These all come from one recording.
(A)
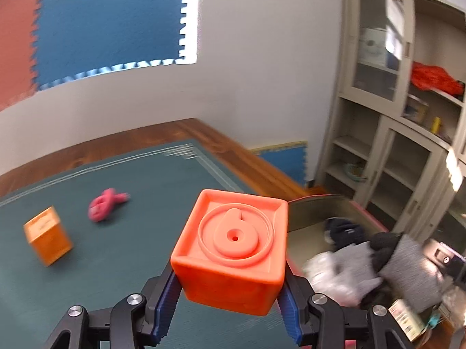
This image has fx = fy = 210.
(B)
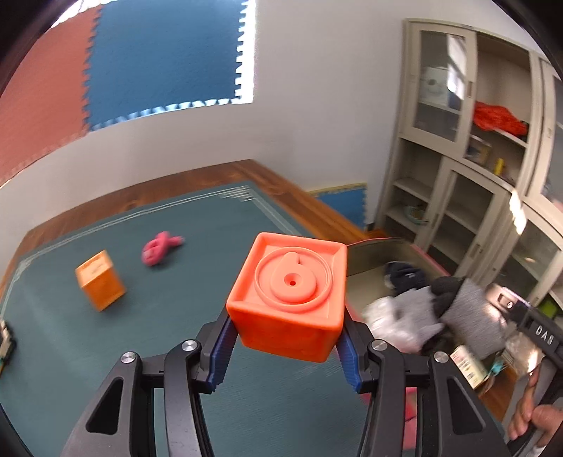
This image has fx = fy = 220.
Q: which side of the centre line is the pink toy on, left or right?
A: left
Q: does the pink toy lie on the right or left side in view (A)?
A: left
